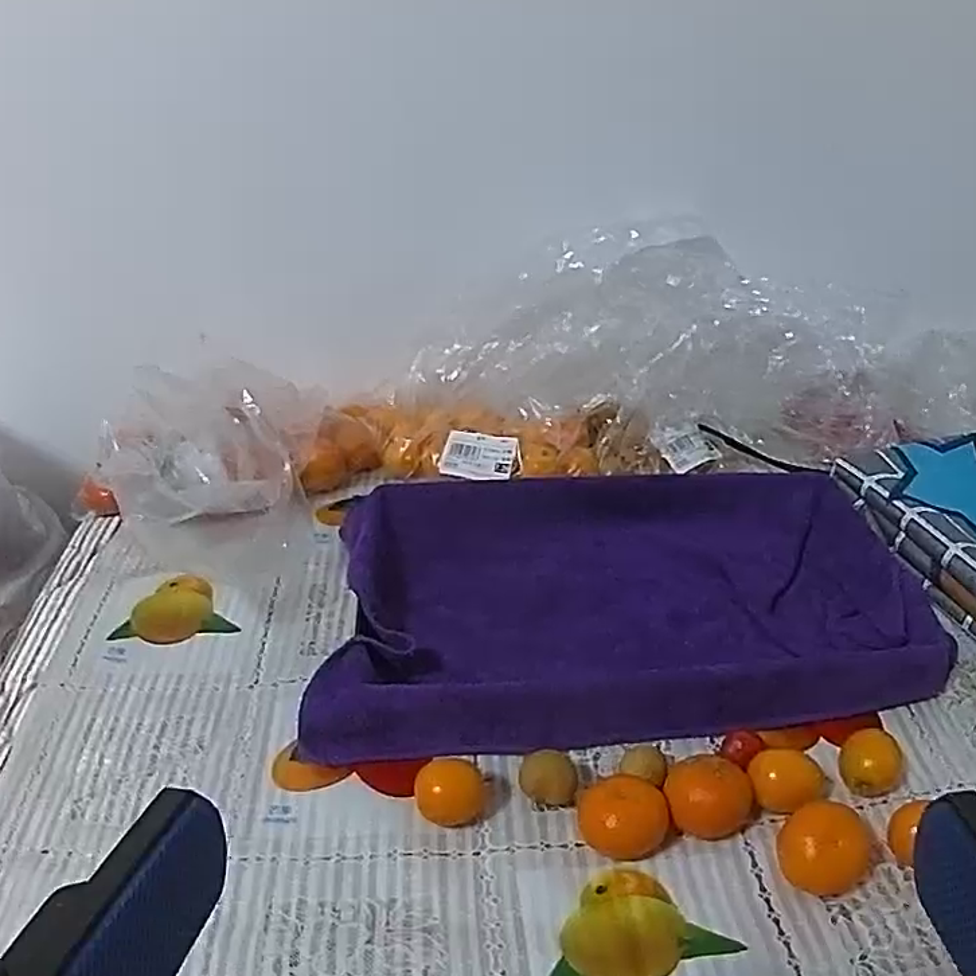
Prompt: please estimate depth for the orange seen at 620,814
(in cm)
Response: 35.1 cm.

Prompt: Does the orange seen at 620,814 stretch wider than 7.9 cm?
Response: No.

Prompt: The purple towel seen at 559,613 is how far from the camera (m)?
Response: 0.498 m.

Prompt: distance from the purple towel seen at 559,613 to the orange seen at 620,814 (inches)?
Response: 6.7 in.

